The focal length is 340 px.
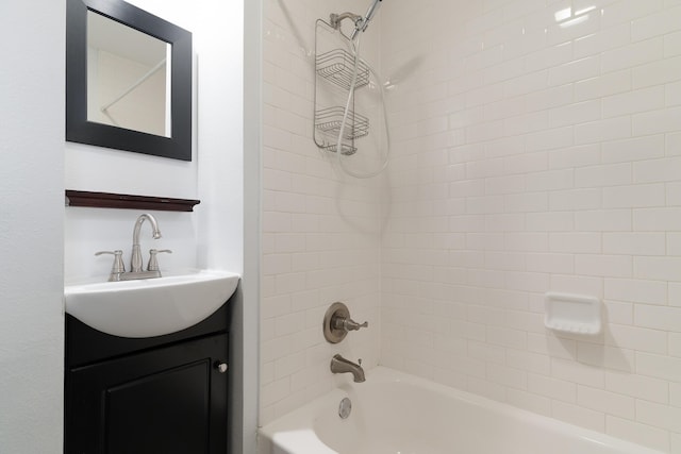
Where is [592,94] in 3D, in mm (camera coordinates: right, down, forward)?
(1004, -531, 1340)

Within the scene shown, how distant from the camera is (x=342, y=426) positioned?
62.0 inches

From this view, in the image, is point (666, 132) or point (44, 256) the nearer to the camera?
point (44, 256)

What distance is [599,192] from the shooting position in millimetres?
1320

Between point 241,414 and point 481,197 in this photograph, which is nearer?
point 241,414

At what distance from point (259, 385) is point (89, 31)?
4.71ft

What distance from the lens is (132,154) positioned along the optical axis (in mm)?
1274

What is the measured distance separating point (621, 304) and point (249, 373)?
1444 mm

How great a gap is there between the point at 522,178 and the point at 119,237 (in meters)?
1.67

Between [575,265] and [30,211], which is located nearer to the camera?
[30,211]

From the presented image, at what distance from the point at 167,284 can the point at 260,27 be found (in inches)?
41.2

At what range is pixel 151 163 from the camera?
1324mm

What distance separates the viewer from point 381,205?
200 cm

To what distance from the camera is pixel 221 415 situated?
1253mm

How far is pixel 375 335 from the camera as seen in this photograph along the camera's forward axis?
195 centimetres

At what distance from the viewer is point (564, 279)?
139 centimetres

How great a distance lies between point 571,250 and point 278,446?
138cm

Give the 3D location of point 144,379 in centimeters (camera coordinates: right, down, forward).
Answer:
(-61, 48, 105)

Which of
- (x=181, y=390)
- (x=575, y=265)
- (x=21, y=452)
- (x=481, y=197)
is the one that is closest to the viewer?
(x=21, y=452)

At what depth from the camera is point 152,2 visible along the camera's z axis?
137 centimetres

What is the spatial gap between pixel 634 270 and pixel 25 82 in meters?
1.94

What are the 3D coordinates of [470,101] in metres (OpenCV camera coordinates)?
(0.64, -0.62, 1.65)

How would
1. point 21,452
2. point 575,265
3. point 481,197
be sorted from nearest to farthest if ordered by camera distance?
point 21,452 < point 575,265 < point 481,197
